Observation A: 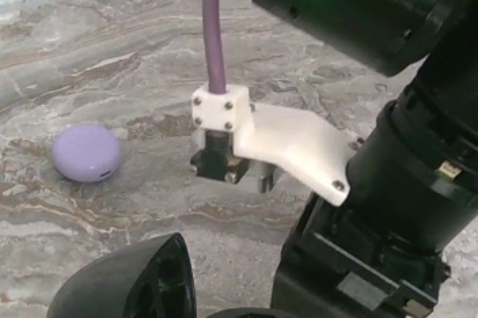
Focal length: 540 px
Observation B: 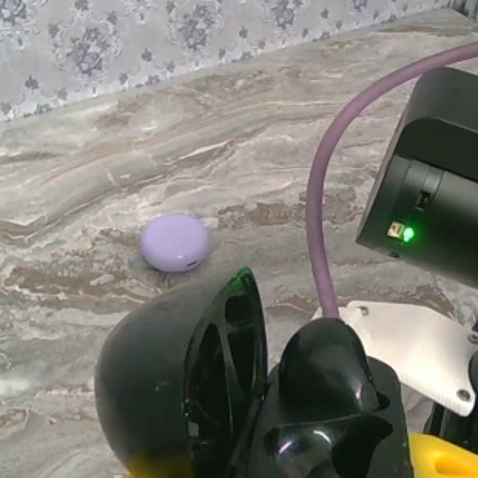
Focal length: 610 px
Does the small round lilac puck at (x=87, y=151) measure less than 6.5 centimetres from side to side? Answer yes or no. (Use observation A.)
yes
